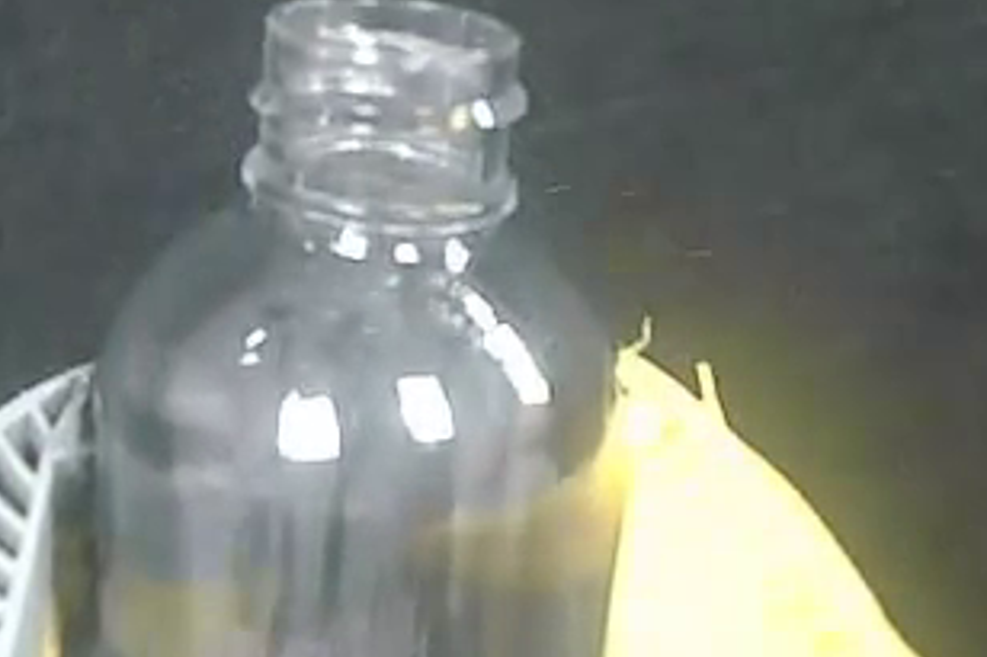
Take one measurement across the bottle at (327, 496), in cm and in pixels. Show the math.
Real size ≈ 3.9 cm
Endpoints: (97, 488), (612, 506)
Size in pixels = sqrt((612 - 97)^2 + (506 - 488)^2) = 515 px
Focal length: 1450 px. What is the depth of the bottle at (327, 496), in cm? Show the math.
Distance from the camera = focal length * real size / size in pixels = 1450 * 3.9 / 515 = 11.0 cm
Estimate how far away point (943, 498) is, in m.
0.202
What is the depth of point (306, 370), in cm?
10.5
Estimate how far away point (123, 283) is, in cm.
20.3
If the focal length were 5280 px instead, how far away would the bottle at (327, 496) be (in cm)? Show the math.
Distance from the camera = focal length * real size / size in pixels = 5280 * 3.9 / 515 = 40.0 cm
